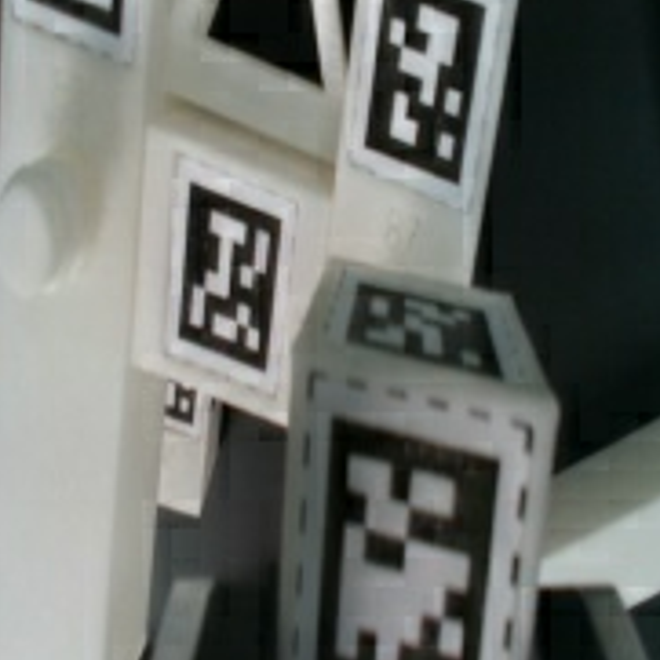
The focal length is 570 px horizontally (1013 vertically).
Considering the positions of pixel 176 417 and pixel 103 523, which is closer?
pixel 103 523

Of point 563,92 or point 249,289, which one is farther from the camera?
point 563,92

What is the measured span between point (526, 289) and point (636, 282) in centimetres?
4.0

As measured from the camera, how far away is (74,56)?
4.84 inches

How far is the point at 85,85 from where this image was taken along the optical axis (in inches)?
4.87

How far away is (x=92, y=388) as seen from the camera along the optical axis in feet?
0.442

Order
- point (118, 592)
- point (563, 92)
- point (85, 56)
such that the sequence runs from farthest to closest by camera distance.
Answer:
point (563, 92), point (118, 592), point (85, 56)

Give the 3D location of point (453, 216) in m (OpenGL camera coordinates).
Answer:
(0.026, 0.013, -0.121)

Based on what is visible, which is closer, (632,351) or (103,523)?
(103,523)

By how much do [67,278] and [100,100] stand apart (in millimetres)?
23

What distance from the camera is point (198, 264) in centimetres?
12.9

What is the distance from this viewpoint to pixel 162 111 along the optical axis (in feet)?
0.418

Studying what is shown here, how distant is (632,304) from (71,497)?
7.60 inches

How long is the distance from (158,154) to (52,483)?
2.07 inches

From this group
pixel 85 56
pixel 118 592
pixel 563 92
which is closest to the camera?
pixel 85 56

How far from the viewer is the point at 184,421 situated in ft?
0.736

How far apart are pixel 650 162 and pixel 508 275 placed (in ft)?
0.179

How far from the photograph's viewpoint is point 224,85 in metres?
0.130

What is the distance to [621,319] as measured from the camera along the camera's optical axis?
0.216 m

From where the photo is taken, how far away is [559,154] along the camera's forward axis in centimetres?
20.8

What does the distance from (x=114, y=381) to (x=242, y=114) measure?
45 millimetres

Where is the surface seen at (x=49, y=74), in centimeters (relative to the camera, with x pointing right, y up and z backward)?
(-5.9, 3.0, -12.4)

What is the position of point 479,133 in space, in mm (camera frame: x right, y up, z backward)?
(31, 23, -118)
